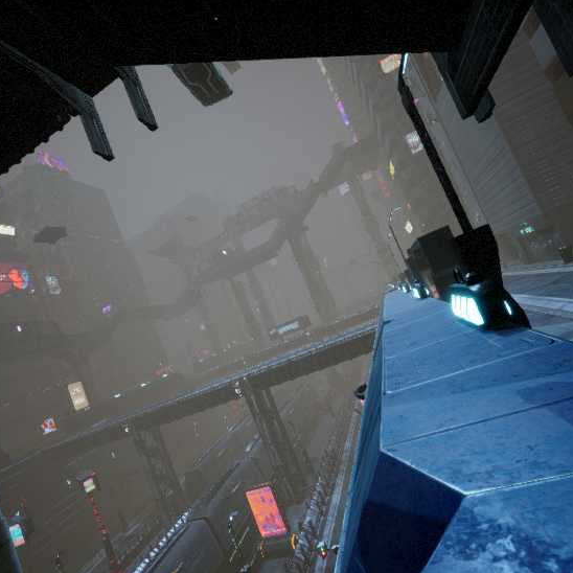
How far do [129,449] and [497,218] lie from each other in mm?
51967

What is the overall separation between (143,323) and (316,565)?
62612 mm

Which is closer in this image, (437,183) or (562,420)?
(562,420)

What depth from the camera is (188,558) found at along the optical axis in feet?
65.5

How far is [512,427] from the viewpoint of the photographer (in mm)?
1401

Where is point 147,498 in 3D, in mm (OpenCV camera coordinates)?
(-18817, 28722, 43765)

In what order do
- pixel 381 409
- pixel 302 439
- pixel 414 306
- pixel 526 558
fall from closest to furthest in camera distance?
pixel 526 558
pixel 381 409
pixel 414 306
pixel 302 439

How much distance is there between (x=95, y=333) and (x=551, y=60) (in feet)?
186

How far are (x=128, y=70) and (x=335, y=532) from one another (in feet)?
91.3

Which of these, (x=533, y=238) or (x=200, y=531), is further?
(x=533, y=238)

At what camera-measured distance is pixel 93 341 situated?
4914 cm

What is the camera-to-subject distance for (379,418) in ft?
7.09

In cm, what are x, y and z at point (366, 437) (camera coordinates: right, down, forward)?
(68, 129, 282)

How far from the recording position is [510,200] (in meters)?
23.6

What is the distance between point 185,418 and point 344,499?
1580 inches

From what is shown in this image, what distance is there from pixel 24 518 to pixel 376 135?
64.4m

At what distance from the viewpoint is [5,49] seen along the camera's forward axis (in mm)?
5739

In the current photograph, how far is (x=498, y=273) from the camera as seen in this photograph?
5.79 m

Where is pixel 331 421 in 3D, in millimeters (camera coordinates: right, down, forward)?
(6173, 18659, 45499)

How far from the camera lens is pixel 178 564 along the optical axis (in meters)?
18.3

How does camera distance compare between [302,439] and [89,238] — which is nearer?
[302,439]

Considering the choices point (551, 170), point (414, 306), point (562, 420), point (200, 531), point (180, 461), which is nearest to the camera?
point (562, 420)

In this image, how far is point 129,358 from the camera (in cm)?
6659
